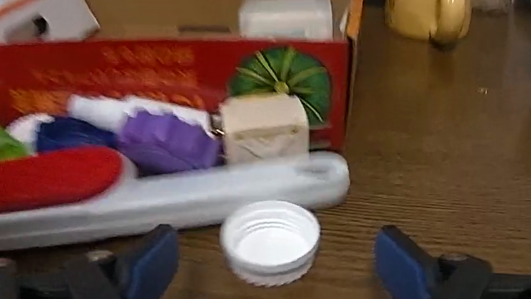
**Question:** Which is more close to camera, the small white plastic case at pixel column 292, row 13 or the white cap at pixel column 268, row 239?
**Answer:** The white cap, it seems.

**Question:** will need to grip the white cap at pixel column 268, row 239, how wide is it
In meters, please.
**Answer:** 0.041 m

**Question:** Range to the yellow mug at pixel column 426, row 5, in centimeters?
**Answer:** The yellow mug at pixel column 426, row 5 sits about 43.8 cm away.

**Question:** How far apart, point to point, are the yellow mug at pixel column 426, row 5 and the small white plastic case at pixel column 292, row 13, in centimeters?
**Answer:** Estimated: 13.8 cm.

